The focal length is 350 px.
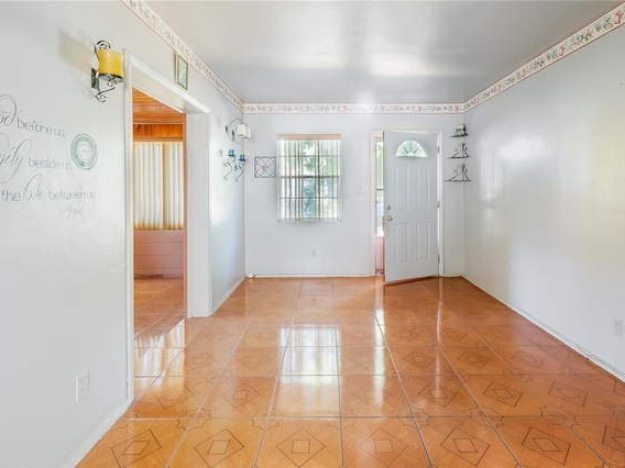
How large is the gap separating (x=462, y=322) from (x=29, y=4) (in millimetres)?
3585

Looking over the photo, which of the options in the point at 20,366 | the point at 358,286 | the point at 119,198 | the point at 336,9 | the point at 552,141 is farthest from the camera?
the point at 358,286

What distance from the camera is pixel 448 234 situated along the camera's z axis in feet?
16.5

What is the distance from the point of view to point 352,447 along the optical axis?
5.53 feet

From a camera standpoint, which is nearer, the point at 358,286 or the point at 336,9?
the point at 336,9

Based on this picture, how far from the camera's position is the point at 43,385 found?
149 cm

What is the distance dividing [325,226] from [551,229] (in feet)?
9.36

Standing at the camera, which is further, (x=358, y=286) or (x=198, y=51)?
(x=358, y=286)

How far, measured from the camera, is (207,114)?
11.4 ft

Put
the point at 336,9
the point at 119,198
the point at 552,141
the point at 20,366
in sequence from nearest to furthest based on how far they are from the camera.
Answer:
the point at 20,366
the point at 119,198
the point at 336,9
the point at 552,141

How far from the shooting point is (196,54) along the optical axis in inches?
123

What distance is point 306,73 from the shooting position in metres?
3.62

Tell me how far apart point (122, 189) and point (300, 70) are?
2276mm

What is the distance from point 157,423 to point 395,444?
124 cm

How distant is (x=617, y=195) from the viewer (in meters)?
2.24

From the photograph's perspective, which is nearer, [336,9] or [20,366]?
[20,366]

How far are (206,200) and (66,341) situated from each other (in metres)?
2.08

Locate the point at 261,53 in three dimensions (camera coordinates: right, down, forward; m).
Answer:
(-0.44, -1.58, 3.12)

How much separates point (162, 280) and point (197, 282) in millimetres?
2170

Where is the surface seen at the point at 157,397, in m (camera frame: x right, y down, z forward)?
(-0.93, 0.99, 2.18)

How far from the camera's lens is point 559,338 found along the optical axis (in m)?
2.84

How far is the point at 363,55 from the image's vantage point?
312 cm

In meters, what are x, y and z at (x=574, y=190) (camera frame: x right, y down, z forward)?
(2.03, -0.34, 2.65)
